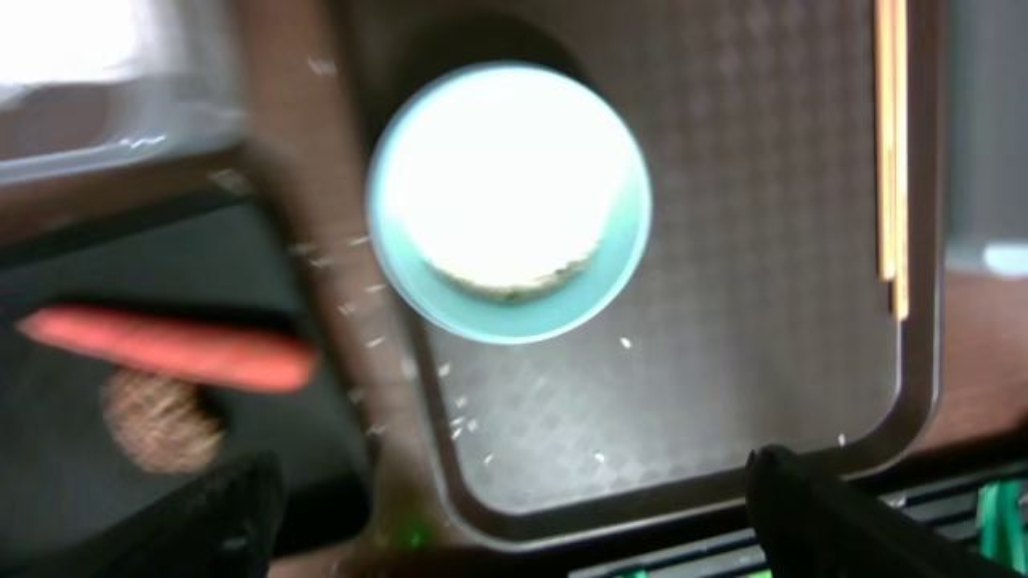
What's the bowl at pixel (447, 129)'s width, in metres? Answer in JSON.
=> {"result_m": 0.125}
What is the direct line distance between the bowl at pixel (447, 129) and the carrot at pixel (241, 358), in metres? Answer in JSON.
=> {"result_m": 0.150}
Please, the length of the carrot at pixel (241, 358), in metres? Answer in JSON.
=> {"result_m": 0.154}
